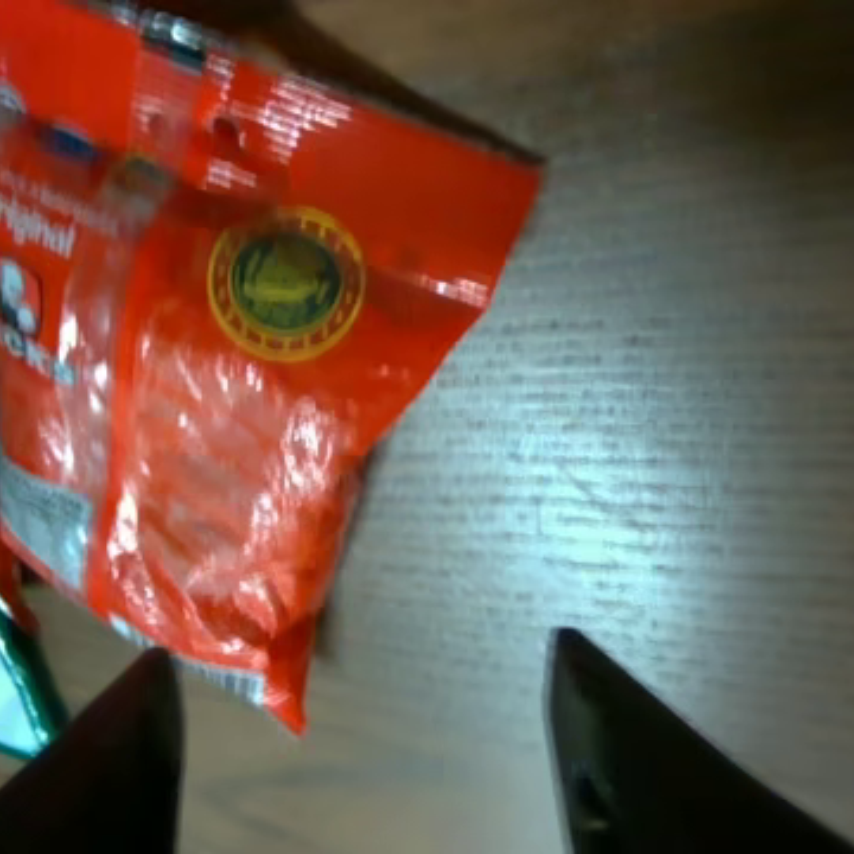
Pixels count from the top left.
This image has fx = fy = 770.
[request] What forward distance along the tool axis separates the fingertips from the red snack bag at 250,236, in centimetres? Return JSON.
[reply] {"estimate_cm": 6.4}
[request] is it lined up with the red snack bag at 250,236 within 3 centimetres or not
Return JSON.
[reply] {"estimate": false}
